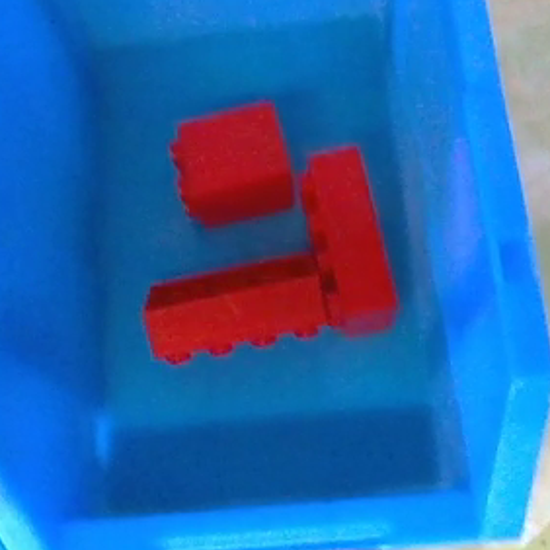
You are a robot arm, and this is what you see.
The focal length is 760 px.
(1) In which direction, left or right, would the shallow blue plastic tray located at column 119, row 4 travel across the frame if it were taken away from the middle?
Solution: Left.
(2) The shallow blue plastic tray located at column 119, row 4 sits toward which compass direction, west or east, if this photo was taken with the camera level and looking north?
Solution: West.
